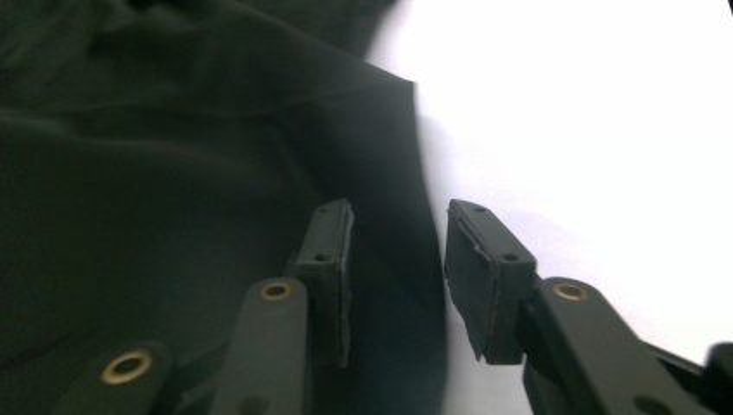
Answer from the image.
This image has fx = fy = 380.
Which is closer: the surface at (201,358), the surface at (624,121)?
The surface at (201,358)
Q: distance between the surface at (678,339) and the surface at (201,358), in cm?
About 15 centimetres
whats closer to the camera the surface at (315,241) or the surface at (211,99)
The surface at (315,241)
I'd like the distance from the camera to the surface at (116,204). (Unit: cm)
About 15 centimetres
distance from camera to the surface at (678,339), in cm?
About 13 centimetres
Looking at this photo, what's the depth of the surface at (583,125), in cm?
About 18 centimetres
